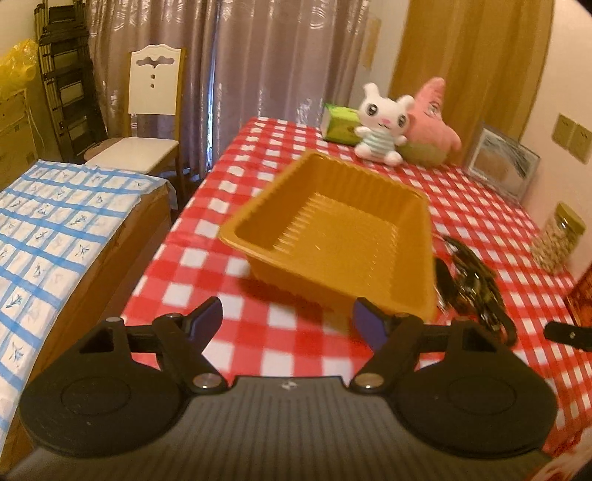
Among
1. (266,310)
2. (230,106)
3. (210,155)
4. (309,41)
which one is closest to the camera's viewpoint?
(266,310)

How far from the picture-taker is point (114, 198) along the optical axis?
814 mm

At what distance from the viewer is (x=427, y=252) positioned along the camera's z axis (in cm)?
29.4

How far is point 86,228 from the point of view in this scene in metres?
0.689

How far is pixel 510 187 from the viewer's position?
621 millimetres

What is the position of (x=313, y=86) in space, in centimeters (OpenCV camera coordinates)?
(14.0, -85.3, 142.8)

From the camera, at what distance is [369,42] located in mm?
906

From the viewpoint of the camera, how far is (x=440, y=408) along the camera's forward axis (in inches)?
1.75

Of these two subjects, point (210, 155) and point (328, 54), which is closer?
point (328, 54)

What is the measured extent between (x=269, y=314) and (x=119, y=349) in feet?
0.719

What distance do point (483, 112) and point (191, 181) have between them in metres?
1.721

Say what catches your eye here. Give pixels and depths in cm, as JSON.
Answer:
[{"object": "jewelry", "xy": [469, 281], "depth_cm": 33.7}, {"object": "white chair", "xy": [151, 98], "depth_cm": 126.5}, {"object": "tray", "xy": [333, 236], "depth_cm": 39.3}]

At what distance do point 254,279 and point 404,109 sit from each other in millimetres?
538

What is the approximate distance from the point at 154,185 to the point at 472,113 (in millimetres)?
1104

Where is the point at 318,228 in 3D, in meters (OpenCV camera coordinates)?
(0.042, -0.008, 0.400)

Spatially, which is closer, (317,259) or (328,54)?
(317,259)

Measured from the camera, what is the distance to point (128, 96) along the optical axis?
4.131 ft

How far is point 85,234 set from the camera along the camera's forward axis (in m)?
0.671
